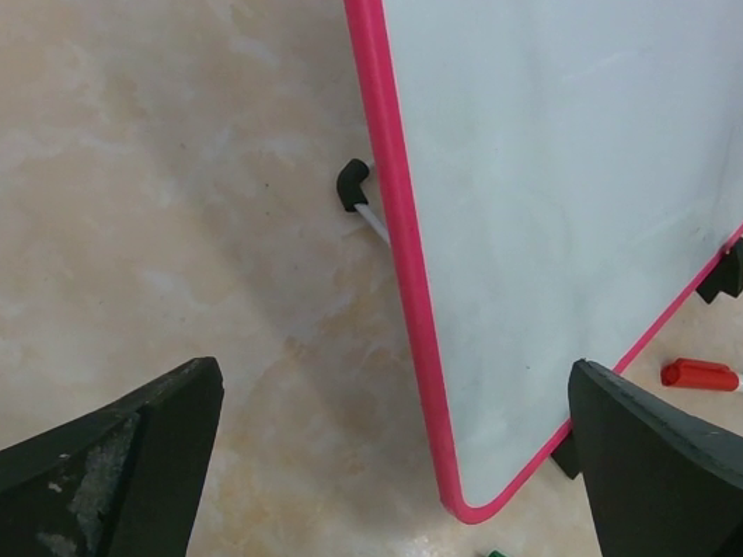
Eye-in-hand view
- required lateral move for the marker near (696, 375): Right
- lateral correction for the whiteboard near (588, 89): Right
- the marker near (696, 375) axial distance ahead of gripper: 0.083 meters
